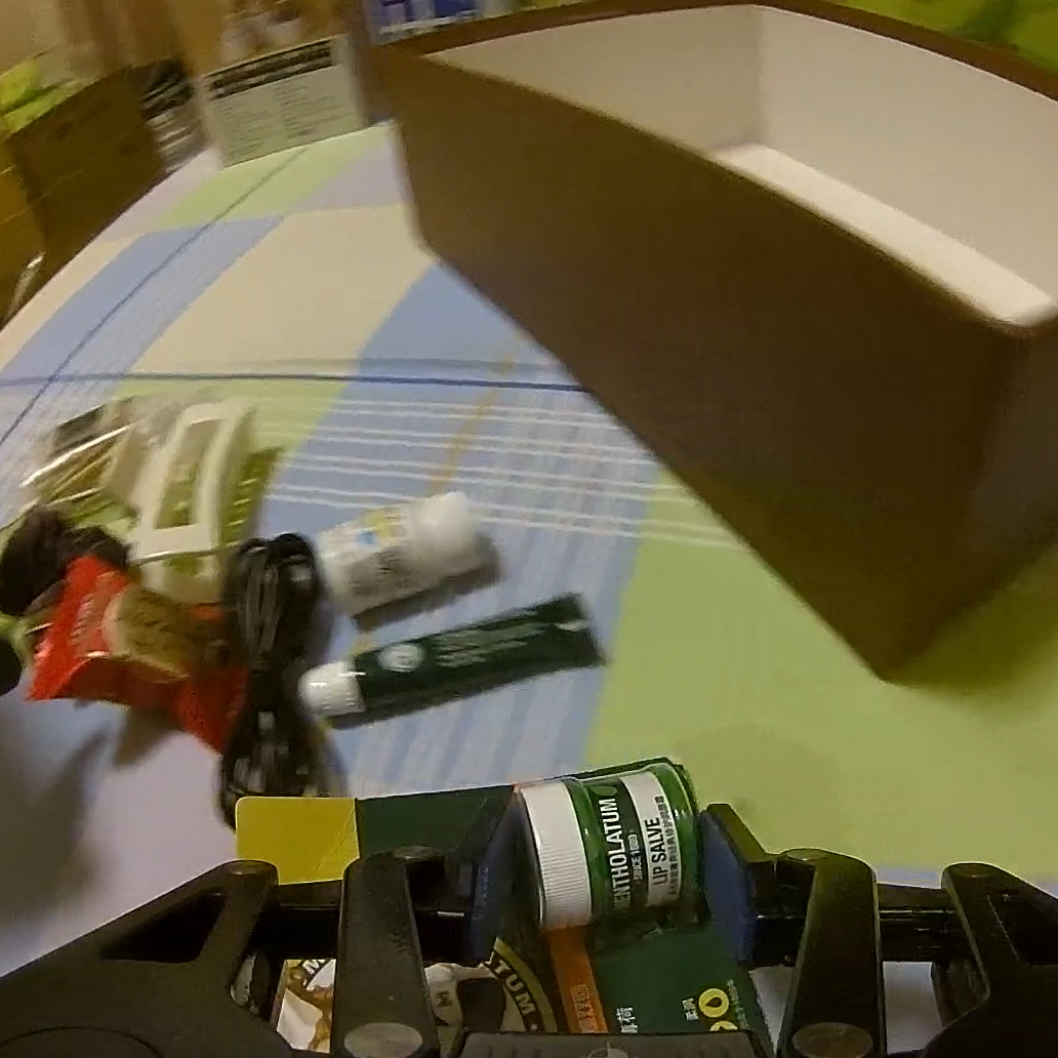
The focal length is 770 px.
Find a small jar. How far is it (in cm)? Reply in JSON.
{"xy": [611, 837], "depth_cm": 13.3}
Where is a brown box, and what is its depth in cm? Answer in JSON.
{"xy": [885, 282], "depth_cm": 13.0}
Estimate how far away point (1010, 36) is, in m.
0.323
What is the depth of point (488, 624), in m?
0.217
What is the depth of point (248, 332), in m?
0.344
